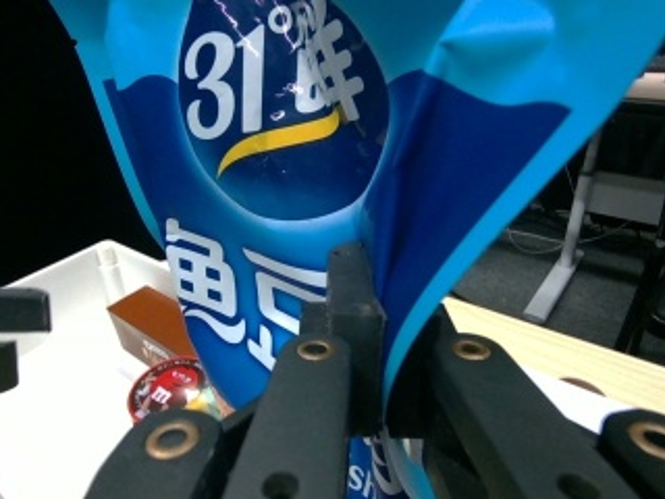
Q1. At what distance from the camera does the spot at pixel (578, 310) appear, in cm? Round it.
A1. Approximately 148 cm.

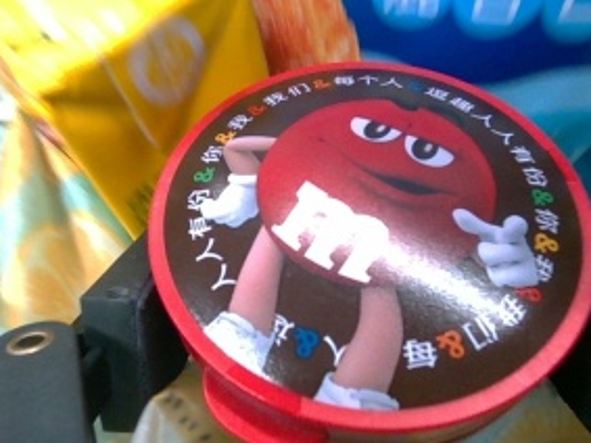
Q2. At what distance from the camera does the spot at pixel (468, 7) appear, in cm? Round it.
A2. Approximately 8 cm.

